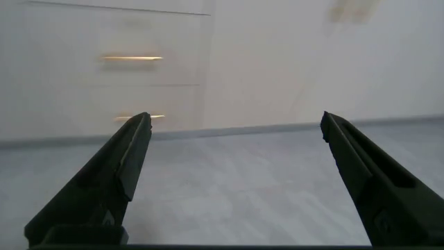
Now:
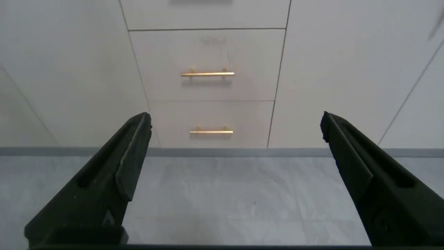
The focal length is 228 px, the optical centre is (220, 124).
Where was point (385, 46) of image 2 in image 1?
[293, 38]
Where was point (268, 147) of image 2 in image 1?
[197, 129]
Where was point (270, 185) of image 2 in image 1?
[200, 164]
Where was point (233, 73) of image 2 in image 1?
[160, 58]
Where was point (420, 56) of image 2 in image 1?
[319, 48]
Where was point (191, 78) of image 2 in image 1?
[113, 61]
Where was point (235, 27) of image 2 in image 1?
[157, 10]
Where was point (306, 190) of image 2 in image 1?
[232, 165]
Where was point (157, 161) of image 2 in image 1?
[79, 150]
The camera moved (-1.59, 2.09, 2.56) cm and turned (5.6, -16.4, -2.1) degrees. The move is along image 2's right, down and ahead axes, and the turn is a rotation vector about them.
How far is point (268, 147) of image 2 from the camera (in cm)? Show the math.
Same point in image 1: (197, 129)
Lens distortion: small
Without the rotation = (197, 129) rotated by (-5.6, 16.4, 2.1) degrees = (262, 152)
Shift in x = 262 - 268 = -6 px, too small to triangulate
Depth: about 90.9 cm
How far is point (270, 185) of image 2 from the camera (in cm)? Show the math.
Same point in image 1: (200, 164)
Lens distortion: small
Without the rotation = (200, 164) rotated by (-5.6, 16.4, 2.1) degrees = (264, 189)
Shift in x = 264 - 270 = -6 px, too small to triangulate
Depth: about 87.5 cm
